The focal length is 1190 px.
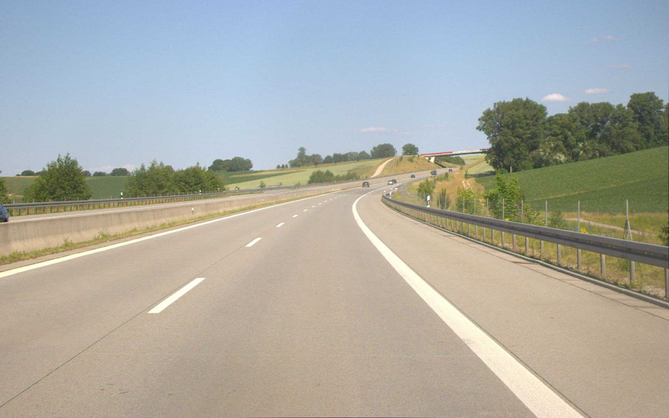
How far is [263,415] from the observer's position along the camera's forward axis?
26.6ft

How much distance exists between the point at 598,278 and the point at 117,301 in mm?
9080

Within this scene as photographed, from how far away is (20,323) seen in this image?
13.6 metres

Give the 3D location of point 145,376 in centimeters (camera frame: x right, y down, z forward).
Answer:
(-155, 141, 988)

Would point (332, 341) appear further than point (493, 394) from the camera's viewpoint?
Yes

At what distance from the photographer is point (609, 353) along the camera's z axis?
1142 cm

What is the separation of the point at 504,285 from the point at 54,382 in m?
11.2

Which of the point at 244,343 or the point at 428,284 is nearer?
the point at 244,343

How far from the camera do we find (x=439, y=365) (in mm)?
10423

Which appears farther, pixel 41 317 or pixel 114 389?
pixel 41 317

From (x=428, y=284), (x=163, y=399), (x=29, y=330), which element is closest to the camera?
(x=163, y=399)

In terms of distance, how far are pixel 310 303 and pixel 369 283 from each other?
367 centimetres

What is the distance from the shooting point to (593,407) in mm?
8613

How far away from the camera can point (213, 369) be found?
399 inches

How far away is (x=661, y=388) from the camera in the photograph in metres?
9.46

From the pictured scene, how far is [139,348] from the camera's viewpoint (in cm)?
1156

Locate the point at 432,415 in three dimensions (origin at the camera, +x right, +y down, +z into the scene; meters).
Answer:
(0.70, 1.46, 8.32)

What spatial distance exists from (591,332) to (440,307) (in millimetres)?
3000

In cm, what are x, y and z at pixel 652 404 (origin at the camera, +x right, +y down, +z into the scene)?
(233, 145, 868)

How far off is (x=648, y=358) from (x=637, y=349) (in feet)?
2.15

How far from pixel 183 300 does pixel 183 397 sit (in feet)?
25.2

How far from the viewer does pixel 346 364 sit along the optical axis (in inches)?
413

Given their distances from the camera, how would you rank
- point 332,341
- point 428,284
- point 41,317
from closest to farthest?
point 332,341 → point 41,317 → point 428,284
